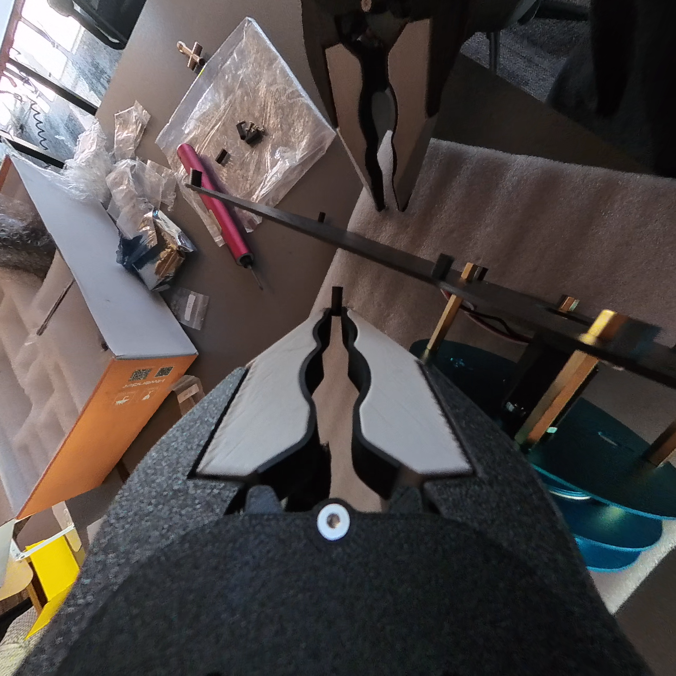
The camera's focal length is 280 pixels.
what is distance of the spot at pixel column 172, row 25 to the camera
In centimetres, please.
35 cm

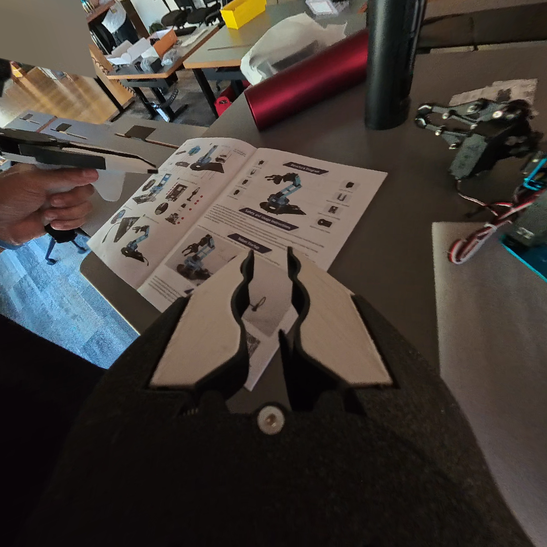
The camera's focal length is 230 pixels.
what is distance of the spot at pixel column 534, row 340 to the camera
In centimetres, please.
16 cm

